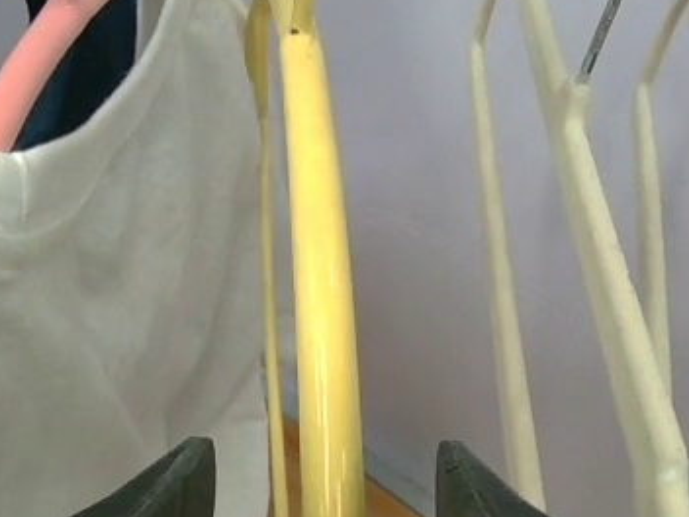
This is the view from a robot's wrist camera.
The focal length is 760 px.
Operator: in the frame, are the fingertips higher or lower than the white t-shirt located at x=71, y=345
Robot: lower
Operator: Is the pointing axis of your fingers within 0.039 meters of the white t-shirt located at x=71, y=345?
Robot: no
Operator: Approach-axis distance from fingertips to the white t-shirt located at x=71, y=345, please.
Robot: around 5.3 centimeters
